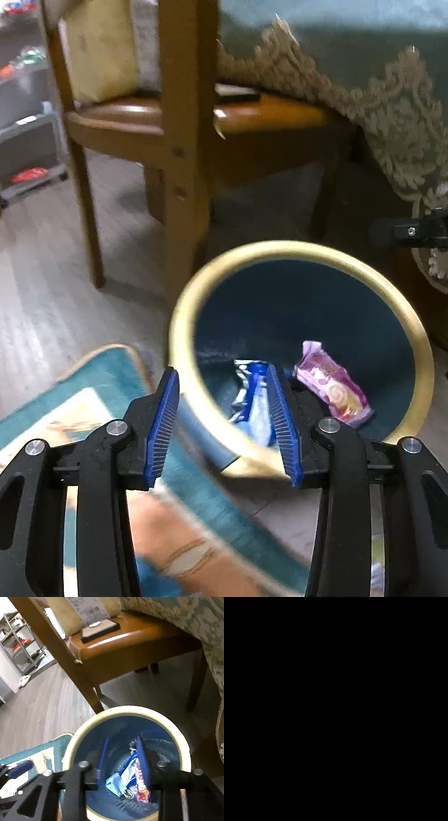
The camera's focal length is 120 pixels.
Which is nearer to us in this shot, pixel (187, 687) or pixel (193, 763)?
Answer: Pixel (193, 763)
Camera-wise, pixel (221, 725) or the light blue face mask at (114, 784), which is closer?
Answer: Pixel (221, 725)
Estimate how far from the lens pixel (165, 681) is. No need to be exact. Don't use digits.
Answer: Sixty-three centimetres
At what distance from the camera does pixel (119, 762) appear? No need to be exact. Don't use digits.
Answer: Forty-two centimetres
Compare pixel (81, 628) with pixel (221, 736): which one is closer to the camera?
Answer: Pixel (221, 736)
